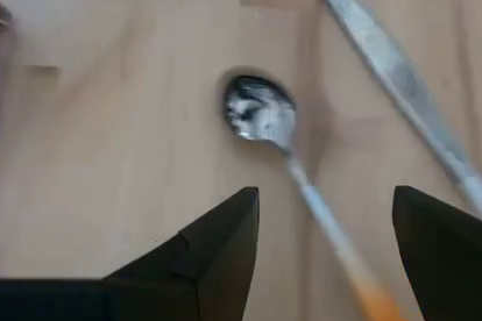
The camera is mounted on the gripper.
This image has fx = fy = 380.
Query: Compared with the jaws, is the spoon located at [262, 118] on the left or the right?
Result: Left
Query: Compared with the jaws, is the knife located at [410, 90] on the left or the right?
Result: Right
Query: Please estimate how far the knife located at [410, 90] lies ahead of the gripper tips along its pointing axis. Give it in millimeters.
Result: 99 millimetres
